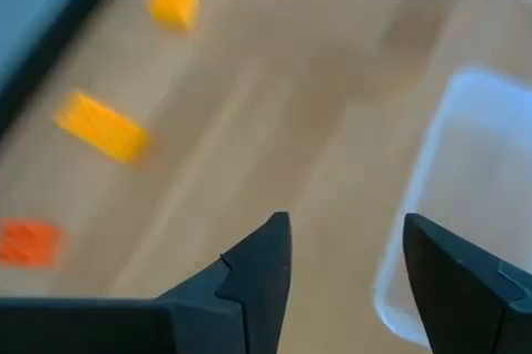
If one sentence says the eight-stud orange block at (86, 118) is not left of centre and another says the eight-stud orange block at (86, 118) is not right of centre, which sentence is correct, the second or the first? the second
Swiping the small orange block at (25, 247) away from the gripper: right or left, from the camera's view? left
